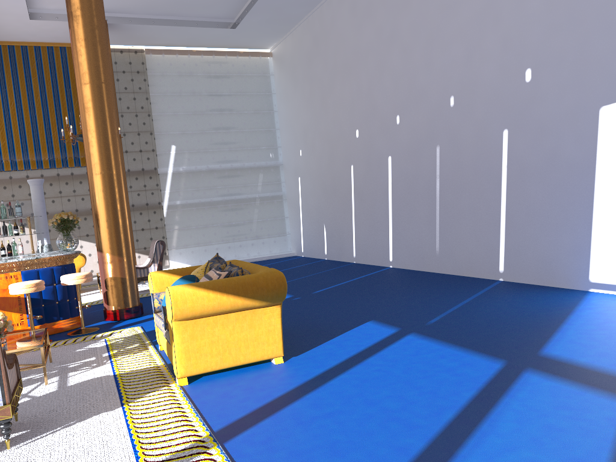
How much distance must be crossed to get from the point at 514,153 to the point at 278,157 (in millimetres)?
8793

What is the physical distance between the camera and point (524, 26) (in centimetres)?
688

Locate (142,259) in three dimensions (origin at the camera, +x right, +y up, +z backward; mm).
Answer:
(-4579, -592, -13787)

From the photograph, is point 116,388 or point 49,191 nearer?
point 116,388

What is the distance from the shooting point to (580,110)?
6.29 meters

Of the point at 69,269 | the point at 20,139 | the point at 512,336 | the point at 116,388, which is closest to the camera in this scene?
the point at 116,388

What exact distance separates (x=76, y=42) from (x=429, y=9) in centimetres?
536

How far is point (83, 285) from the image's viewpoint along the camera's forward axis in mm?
12834

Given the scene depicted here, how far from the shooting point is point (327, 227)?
512 inches

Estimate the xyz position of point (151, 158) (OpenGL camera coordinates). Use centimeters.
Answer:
(-437, 203, -1385)

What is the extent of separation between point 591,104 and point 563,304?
233 cm

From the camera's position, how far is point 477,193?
8.04 meters

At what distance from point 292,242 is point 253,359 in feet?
34.9

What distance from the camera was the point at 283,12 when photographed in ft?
40.3

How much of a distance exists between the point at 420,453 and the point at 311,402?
1075mm

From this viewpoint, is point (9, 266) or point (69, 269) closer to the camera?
point (9, 266)

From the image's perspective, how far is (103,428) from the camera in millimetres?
3622

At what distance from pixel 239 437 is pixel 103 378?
6.99 ft

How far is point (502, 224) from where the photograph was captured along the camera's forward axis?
766 cm

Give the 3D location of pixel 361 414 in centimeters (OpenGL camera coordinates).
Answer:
(27, -115, -344)

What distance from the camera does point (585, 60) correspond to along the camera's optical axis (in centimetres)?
616

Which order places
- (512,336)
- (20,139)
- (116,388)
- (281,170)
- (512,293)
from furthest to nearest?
1. (281,170)
2. (20,139)
3. (512,293)
4. (512,336)
5. (116,388)

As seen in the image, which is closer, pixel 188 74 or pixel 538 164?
pixel 538 164
